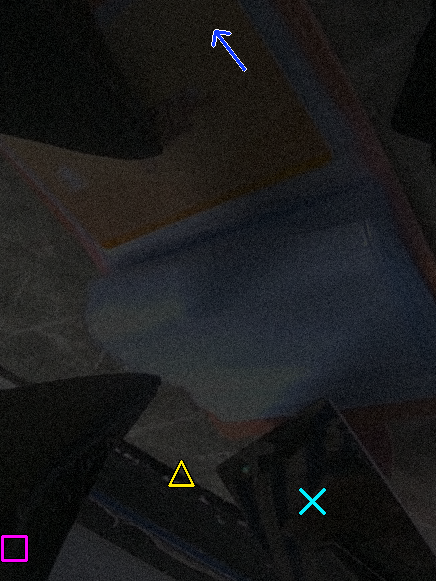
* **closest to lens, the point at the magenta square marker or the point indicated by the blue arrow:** point at the magenta square marker
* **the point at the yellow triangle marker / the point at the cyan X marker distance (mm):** 142
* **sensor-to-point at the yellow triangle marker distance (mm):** 282
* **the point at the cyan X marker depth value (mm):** 151
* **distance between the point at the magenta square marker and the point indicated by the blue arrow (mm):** 114
